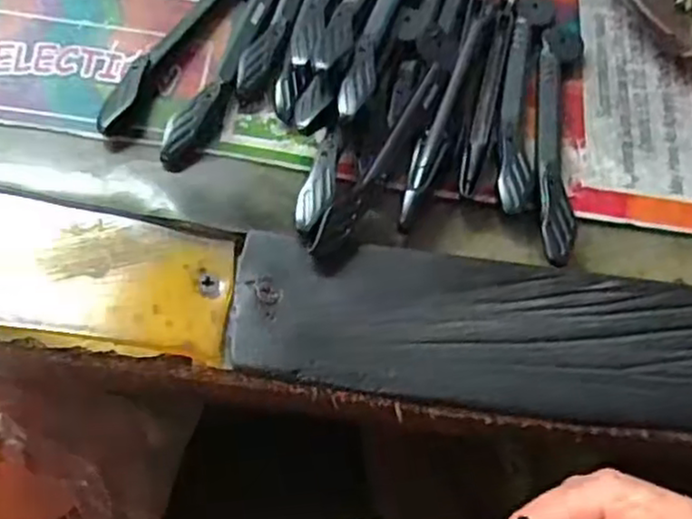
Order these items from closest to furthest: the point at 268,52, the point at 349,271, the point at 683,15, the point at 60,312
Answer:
1. the point at 60,312
2. the point at 349,271
3. the point at 268,52
4. the point at 683,15

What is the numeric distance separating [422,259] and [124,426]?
0.968 ft

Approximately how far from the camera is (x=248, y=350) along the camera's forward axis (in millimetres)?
216

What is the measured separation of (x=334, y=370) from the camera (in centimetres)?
21.9

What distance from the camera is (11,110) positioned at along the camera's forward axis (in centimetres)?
24.8

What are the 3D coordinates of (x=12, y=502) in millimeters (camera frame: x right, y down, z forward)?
(-174, 127, 340)

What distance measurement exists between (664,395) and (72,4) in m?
0.259

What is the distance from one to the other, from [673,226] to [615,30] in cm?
9.3

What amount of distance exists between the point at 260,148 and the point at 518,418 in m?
0.128

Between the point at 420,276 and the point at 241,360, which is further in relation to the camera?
the point at 420,276

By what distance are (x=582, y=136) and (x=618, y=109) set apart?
0.071 ft

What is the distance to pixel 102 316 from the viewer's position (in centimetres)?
21.6

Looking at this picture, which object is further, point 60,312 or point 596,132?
point 596,132

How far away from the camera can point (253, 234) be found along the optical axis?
234 millimetres

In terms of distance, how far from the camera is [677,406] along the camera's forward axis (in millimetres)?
236

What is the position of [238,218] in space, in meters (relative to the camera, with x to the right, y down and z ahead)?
(-0.038, -0.014, 0.244)

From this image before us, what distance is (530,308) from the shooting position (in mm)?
241

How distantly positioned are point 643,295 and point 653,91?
0.097 m

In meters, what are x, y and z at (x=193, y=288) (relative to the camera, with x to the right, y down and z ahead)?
(-0.052, 0.010, 0.231)

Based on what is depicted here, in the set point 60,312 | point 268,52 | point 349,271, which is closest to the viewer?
point 60,312

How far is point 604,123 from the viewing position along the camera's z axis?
0.959 feet

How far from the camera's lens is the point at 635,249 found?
10.59 inches
